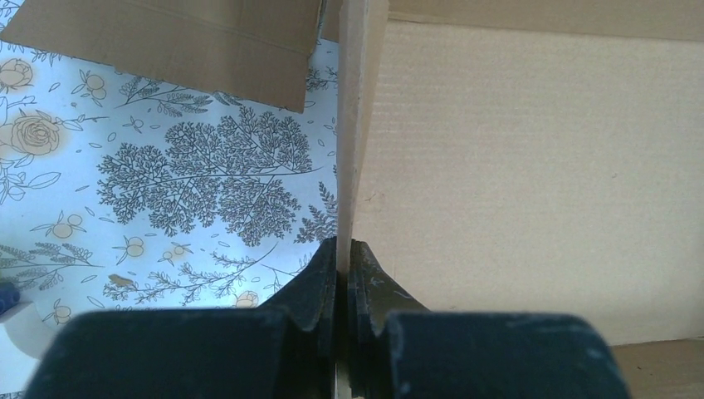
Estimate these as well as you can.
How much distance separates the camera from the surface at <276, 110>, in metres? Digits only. 0.277
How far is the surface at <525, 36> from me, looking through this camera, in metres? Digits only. 0.145
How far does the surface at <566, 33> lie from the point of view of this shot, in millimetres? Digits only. 146
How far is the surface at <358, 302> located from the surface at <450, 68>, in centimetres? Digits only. 10.9
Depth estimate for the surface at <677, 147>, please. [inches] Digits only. 6.7
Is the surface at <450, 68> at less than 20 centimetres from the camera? Yes.
